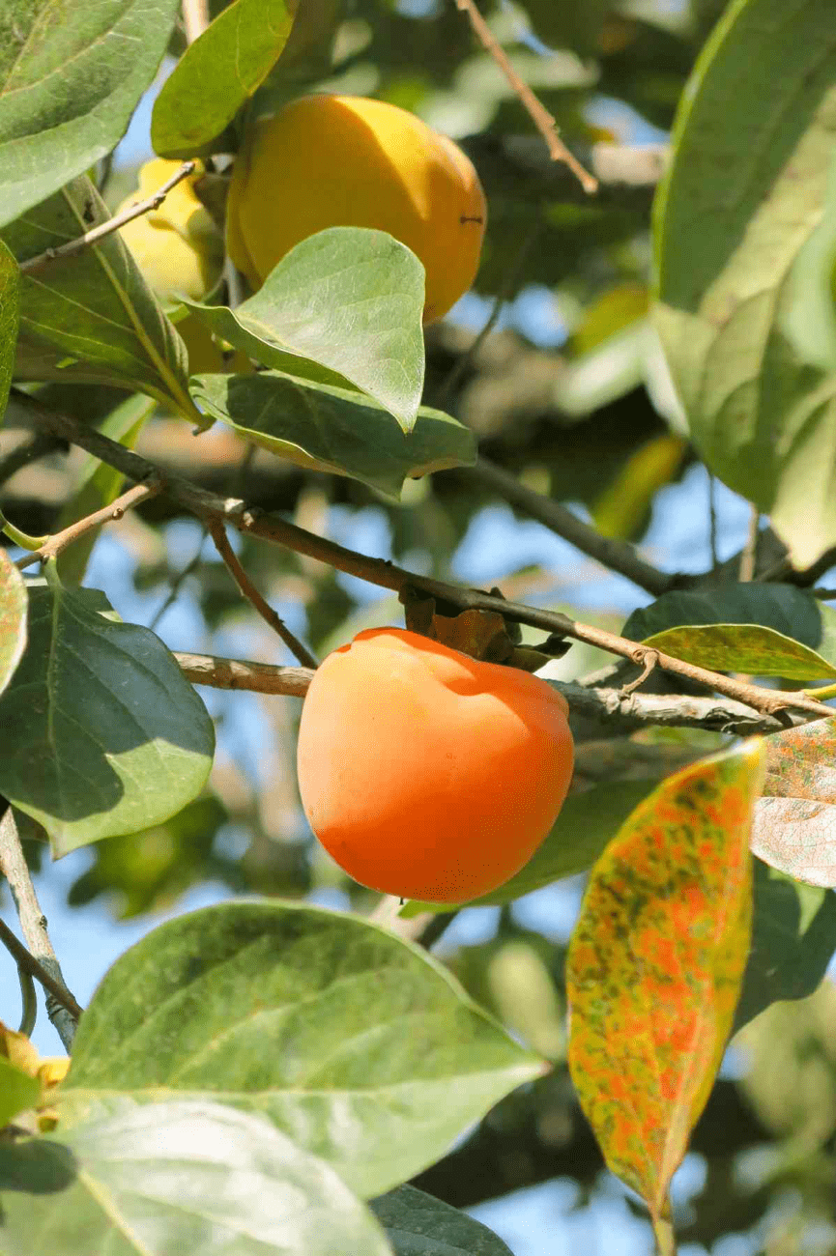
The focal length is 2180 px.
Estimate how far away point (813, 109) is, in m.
0.609
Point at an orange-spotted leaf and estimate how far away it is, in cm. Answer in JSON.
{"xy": [661, 966], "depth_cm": 49.1}
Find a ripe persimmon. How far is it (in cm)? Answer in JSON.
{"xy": [429, 766], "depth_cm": 59.6}
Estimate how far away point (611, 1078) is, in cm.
51.0
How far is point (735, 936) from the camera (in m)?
0.469
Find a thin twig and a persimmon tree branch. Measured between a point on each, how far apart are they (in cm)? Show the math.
Thin twig: pixel (572, 692), depth ≈ 66.7 cm
Persimmon tree branch: pixel (392, 572), depth ≈ 65.0 cm
Gap across the image ≈ 6.6 cm
Depth gap = 66.7 - 65.0 = 1.7 cm
Distance = √(gap across the image² + depth gap²) = √(6.6² + 1.7²) = 6.8 cm
